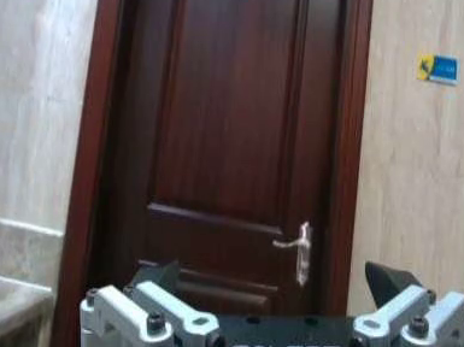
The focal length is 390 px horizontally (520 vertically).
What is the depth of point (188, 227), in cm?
123.9
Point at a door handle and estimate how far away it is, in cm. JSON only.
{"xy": [303, 245], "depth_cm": 121.7}
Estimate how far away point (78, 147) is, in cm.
114.1
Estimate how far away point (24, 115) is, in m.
1.165
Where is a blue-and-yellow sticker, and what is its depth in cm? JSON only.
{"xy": [434, 68], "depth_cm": 119.0}
